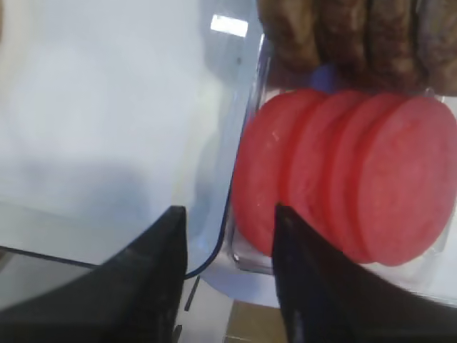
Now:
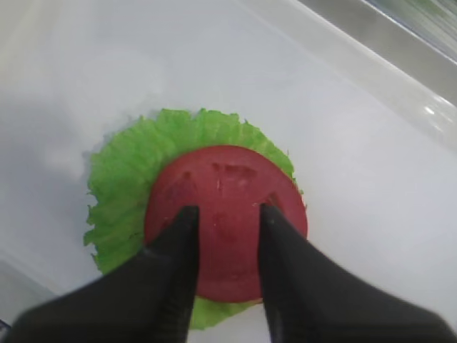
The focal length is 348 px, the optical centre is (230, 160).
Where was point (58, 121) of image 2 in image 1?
out of view
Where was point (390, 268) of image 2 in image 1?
out of view
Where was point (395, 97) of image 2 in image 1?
out of view
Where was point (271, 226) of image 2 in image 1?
on the gripper
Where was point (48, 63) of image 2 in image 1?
out of view
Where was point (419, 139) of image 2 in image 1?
out of view
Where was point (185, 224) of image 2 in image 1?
on the gripper
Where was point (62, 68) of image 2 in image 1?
out of view
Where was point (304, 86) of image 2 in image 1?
out of view
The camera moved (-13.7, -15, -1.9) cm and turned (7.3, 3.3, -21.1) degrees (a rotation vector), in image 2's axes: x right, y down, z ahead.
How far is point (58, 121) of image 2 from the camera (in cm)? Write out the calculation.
Same point in image 1: out of view, so can't triangulate
Depth ≈ 20.6 cm
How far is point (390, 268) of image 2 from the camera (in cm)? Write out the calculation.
Same point in image 1: out of view, so can't triangulate
Depth ≈ 21.2 cm
